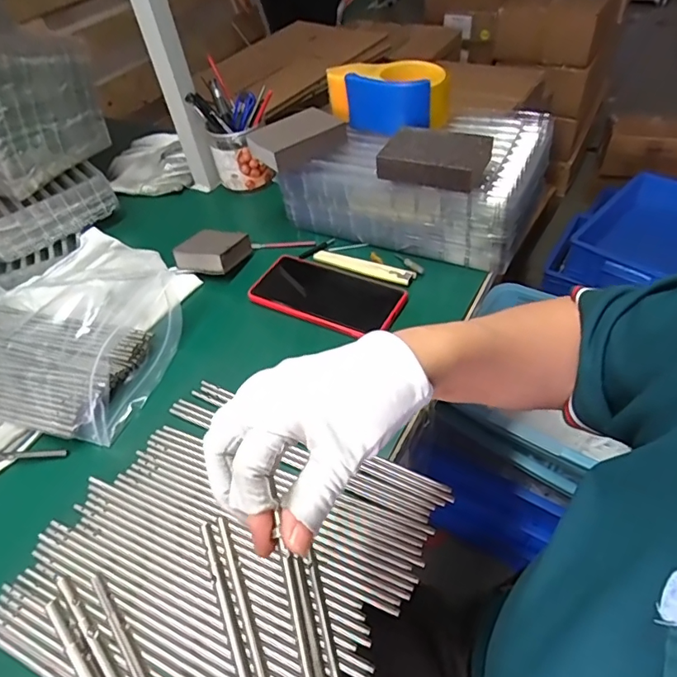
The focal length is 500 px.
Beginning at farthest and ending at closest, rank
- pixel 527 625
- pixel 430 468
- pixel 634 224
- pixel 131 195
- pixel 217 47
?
1. pixel 217 47
2. pixel 634 224
3. pixel 430 468
4. pixel 131 195
5. pixel 527 625

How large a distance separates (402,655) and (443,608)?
2.24 inches

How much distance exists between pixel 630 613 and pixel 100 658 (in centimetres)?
20.6

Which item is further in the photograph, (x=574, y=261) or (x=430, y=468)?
(x=574, y=261)

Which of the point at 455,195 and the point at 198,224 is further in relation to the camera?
the point at 198,224

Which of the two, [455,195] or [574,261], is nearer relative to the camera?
[455,195]

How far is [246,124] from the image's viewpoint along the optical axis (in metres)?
0.694

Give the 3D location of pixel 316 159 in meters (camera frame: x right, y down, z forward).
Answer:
(-0.025, -0.205, 0.577)

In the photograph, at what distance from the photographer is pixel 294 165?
580mm

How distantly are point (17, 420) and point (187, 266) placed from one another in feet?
0.781

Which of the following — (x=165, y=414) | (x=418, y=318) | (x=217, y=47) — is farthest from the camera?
(x=217, y=47)

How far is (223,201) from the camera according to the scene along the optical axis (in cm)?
72.8

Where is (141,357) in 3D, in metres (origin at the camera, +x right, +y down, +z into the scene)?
(-0.202, 0.020, 0.515)

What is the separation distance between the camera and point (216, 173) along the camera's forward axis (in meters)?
0.714

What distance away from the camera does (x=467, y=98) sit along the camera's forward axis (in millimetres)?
1196

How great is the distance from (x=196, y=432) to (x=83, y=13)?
1668 millimetres

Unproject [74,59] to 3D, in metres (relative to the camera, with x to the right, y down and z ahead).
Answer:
(-0.334, -0.354, 0.637)

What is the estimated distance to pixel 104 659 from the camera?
0.176m

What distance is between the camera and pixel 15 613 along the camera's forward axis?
1.177ft

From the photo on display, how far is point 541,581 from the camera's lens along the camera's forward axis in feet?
0.849

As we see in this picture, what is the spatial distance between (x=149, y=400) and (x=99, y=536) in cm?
13.1

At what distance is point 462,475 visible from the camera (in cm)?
93.7

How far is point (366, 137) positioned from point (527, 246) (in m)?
1.511
